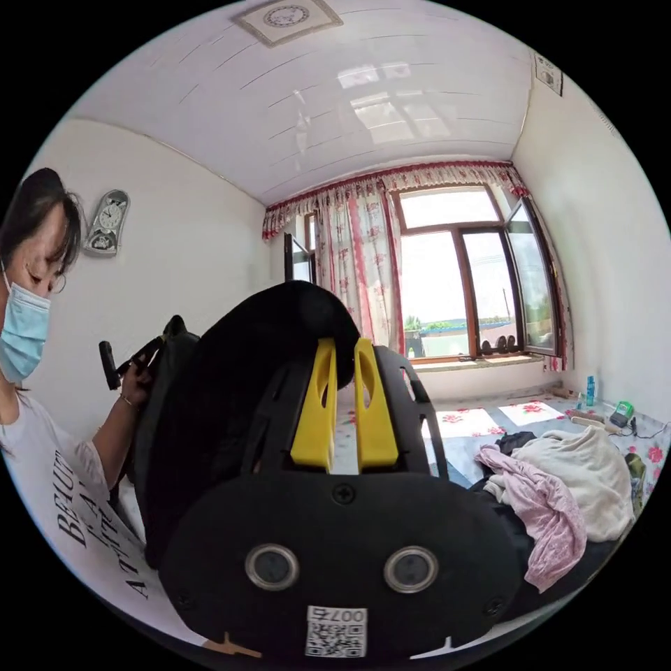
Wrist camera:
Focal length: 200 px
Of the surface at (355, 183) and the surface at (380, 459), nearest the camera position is the surface at (380, 459).
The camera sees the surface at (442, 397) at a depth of 1.8 metres.
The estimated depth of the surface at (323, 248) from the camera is 2.3 metres.
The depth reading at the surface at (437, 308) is 2.1 metres.
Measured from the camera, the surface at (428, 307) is 2.1 metres away.
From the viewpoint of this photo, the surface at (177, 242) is 1.4 metres away.
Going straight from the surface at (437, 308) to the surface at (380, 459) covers 2.4 metres.
